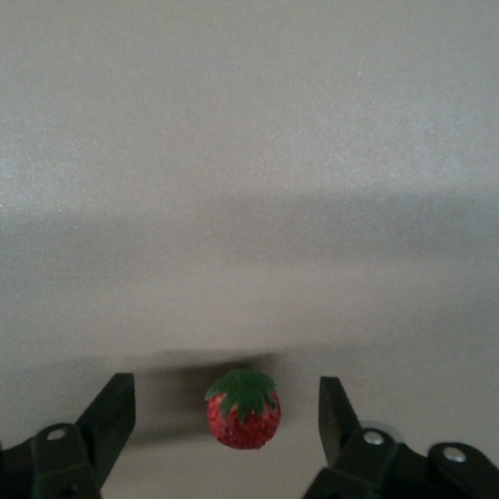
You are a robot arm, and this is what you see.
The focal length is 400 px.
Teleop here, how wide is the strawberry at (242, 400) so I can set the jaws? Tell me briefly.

Close to 0.030 m.

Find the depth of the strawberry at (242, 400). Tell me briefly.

Roughly 0.159 m from the viewpoint.

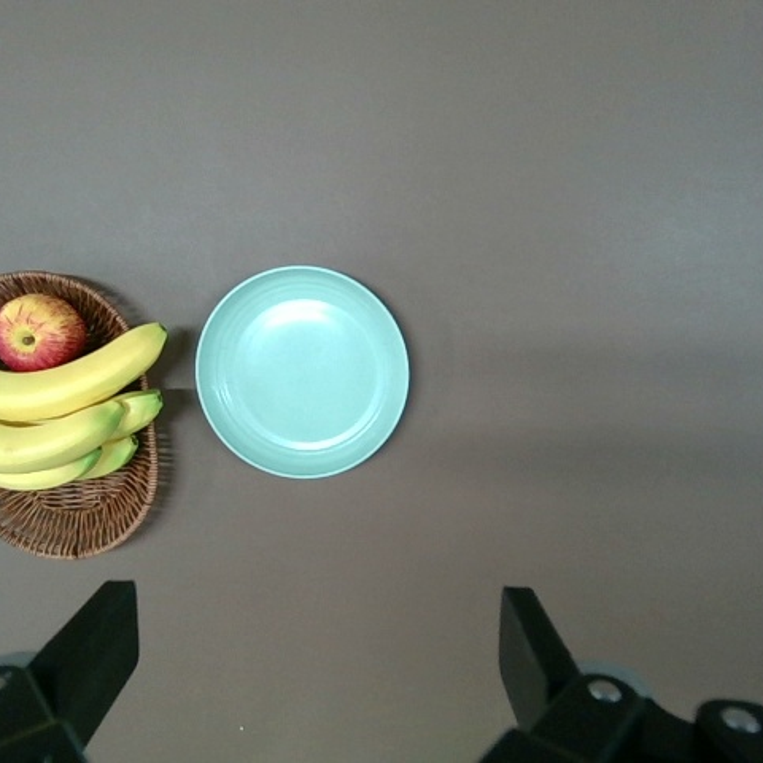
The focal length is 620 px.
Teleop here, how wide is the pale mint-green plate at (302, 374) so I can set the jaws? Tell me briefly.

Close to 0.197 m.

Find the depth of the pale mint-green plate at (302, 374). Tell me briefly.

Roughly 0.589 m from the viewpoint.

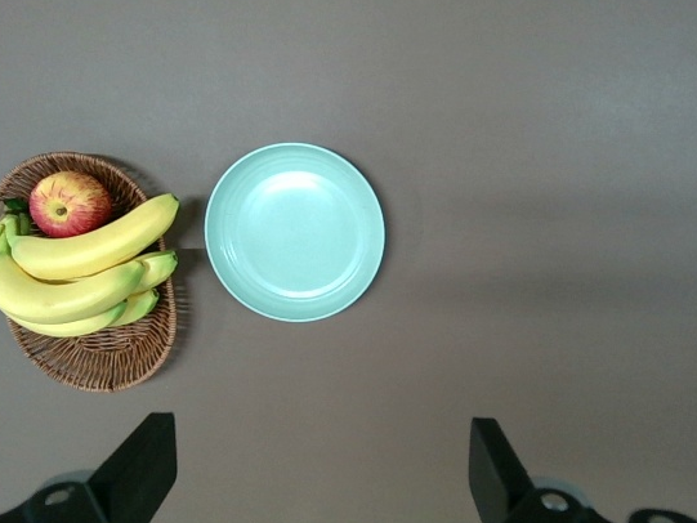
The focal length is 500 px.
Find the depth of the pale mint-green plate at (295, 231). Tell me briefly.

Roughly 0.565 m from the viewpoint.

